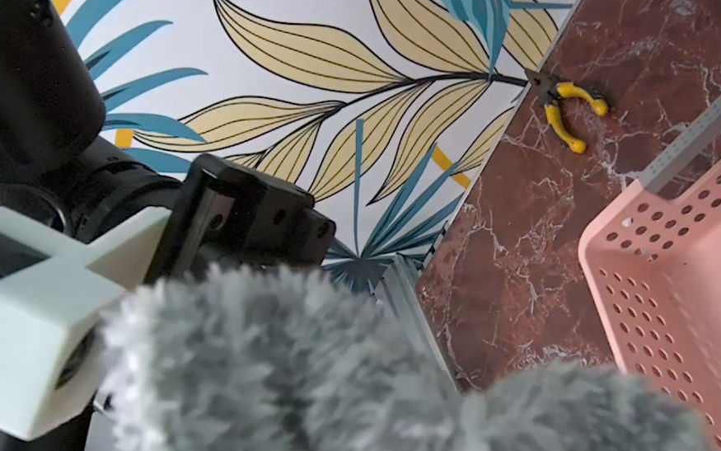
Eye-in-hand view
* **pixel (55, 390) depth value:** 13.9 cm
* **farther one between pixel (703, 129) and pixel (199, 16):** pixel (199, 16)
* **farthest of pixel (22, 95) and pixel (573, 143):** pixel (573, 143)
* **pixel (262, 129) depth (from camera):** 68.7 cm
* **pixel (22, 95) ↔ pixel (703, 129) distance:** 34.9 cm
